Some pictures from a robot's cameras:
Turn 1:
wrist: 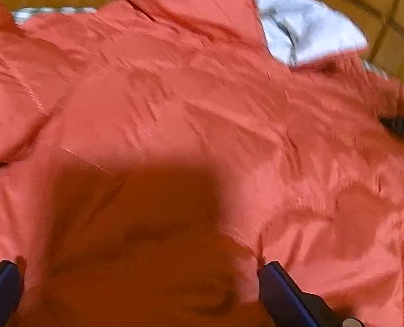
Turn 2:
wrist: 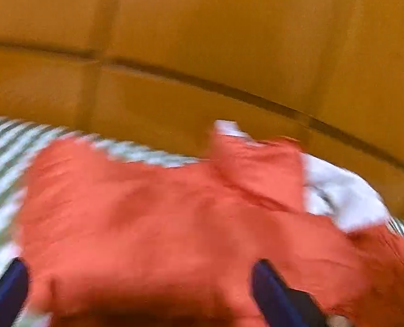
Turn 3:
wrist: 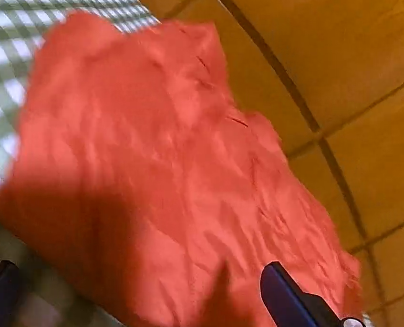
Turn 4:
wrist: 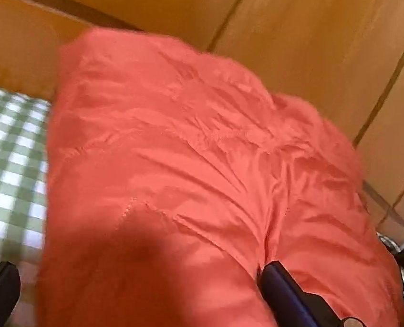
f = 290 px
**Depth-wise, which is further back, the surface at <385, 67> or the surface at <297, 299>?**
the surface at <385, 67>

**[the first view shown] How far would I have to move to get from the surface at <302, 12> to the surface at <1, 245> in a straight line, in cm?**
approx. 37.6 cm

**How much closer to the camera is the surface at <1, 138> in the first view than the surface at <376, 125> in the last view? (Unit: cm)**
36.9 cm

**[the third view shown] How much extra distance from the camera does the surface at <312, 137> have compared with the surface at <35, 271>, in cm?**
approx. 50.9 cm

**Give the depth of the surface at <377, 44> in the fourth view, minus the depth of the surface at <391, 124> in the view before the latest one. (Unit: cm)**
-17.7 cm

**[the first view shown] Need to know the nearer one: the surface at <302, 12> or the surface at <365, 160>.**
the surface at <365, 160>

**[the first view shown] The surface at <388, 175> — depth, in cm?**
approx. 19.5 cm

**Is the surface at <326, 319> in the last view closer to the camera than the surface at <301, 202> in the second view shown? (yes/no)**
yes

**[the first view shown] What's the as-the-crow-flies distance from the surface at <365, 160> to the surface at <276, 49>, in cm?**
approx. 15.2 cm

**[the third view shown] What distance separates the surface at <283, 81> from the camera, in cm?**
approx. 57.6 cm

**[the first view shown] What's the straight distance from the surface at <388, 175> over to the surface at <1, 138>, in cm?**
approx. 26.2 cm

